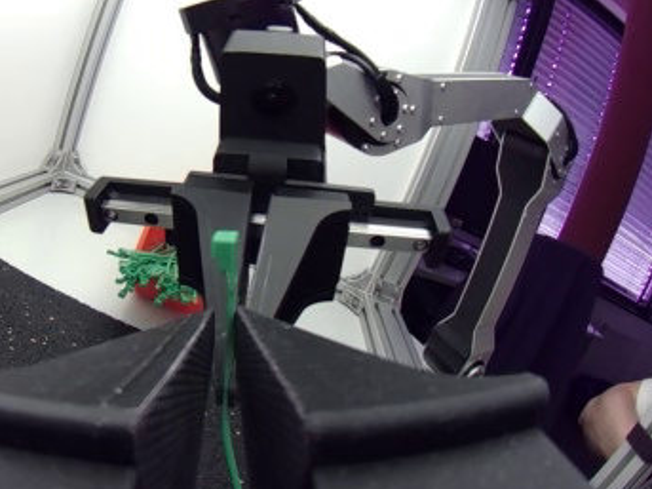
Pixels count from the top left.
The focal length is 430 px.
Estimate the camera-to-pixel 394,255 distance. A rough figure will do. 875 millimeters
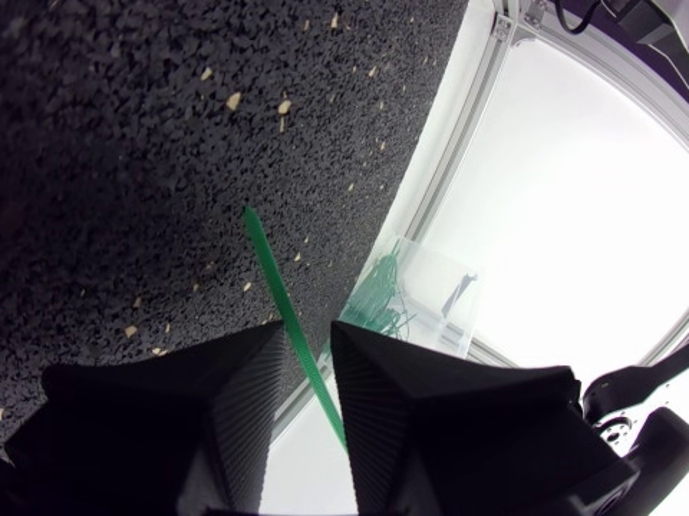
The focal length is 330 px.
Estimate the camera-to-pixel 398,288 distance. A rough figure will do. 473 millimeters
